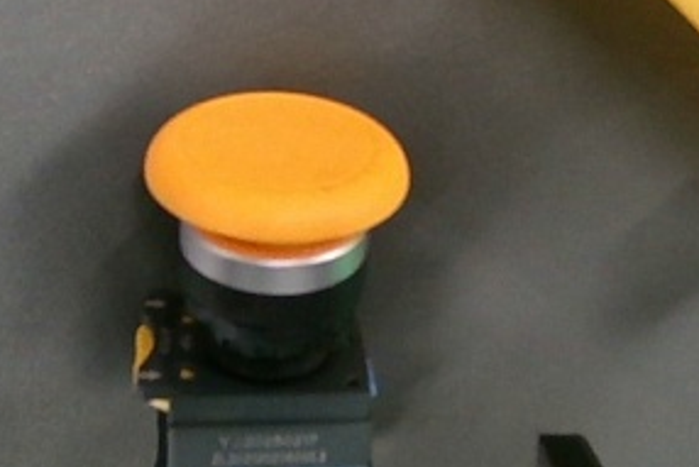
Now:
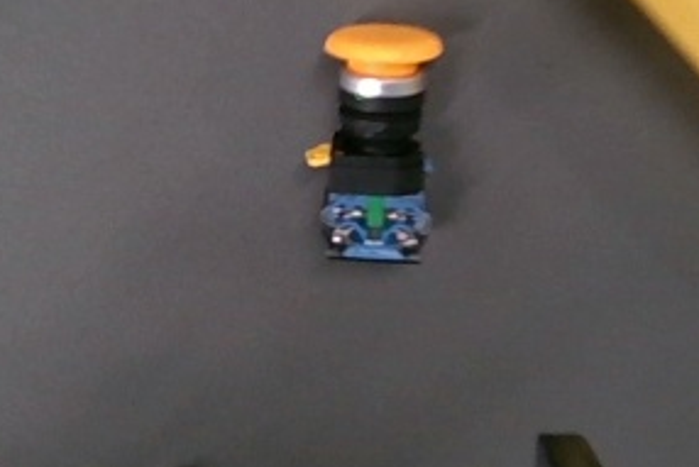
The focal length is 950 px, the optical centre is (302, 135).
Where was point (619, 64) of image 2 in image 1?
out of view
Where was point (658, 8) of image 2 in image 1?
out of view
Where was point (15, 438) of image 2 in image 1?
out of view
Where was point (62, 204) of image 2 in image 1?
out of view
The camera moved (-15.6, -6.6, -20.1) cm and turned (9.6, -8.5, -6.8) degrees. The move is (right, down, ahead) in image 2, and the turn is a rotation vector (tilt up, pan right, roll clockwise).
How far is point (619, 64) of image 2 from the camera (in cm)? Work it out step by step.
Same point in image 1: out of view, so can't triangulate
Depth by eye ≈ 33.3 cm
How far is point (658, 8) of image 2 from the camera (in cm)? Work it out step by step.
Same point in image 1: out of view, so can't triangulate
Depth by eye ≈ 29.4 cm
